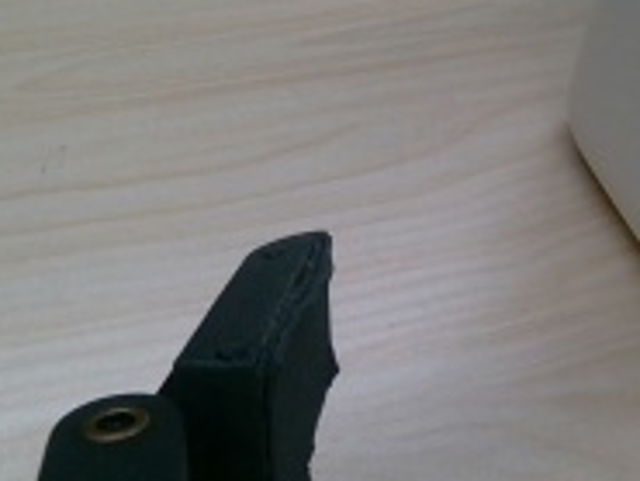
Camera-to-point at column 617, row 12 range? around 204 millimeters
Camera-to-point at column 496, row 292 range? around 224 millimeters
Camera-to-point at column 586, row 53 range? around 227 millimeters
